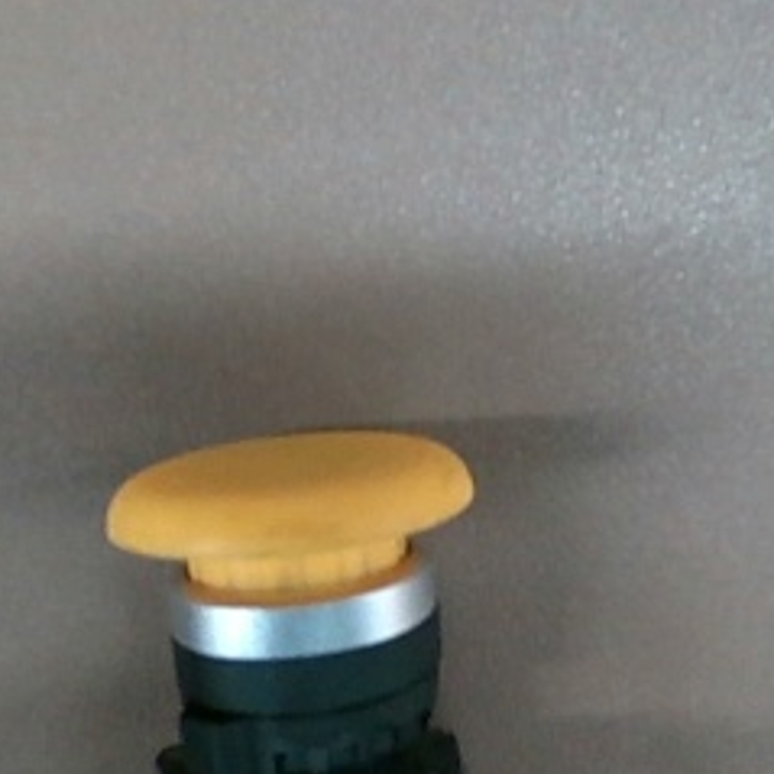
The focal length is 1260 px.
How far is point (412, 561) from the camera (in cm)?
14.1
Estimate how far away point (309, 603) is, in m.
0.134
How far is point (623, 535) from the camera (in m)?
0.159
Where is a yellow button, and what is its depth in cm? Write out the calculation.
Position in the image: (293, 513)
Edge pixels: (108, 533), (469, 500)
Apparent size = sqrt((469 - 108)**2 + (533 - 500)**2) = 363 px
Real size ~ 4.0 cm
Depth = focal length * real size / apparent size = 1260 * 4.0 / 363 = 13.9 cm
